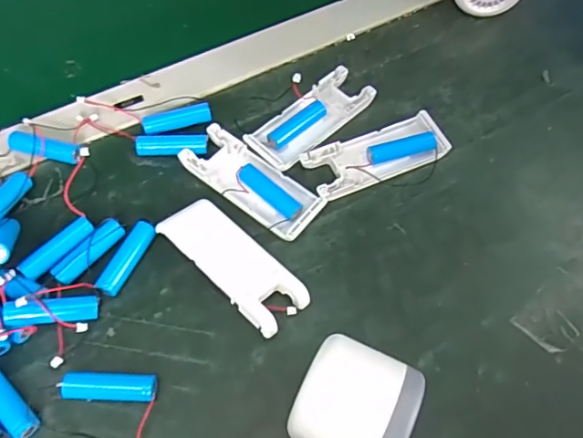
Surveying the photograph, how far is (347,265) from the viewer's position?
0.336 meters

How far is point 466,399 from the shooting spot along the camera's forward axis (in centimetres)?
29.4

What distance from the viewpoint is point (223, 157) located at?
369 millimetres

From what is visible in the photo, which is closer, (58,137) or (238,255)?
(238,255)

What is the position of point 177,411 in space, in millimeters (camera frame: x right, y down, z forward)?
(-65, 110, 291)

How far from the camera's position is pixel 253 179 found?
0.354 meters

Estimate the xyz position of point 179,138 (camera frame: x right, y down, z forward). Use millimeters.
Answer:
(-81, -58, 368)

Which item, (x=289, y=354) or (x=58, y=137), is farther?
(x=58, y=137)

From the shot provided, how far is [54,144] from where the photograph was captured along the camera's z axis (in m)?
0.352

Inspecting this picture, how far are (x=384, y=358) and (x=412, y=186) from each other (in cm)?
14.6

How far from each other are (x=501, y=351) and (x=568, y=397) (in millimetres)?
43

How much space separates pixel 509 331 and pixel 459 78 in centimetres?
21.2

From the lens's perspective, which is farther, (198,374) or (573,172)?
(573,172)

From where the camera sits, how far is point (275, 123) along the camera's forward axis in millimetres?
382

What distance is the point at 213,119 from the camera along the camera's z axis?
0.381 meters

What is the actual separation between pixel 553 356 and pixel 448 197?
0.122 meters

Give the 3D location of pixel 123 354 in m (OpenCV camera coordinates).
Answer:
(-0.100, 0.081, 0.304)

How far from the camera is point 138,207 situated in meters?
0.354

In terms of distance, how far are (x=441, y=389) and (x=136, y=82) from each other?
31.3 centimetres

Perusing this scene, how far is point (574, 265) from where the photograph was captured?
0.337m

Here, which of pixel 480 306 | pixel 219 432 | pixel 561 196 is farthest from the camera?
pixel 561 196

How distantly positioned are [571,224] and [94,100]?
35.6 centimetres

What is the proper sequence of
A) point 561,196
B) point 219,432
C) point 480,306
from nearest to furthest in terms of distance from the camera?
point 219,432
point 480,306
point 561,196
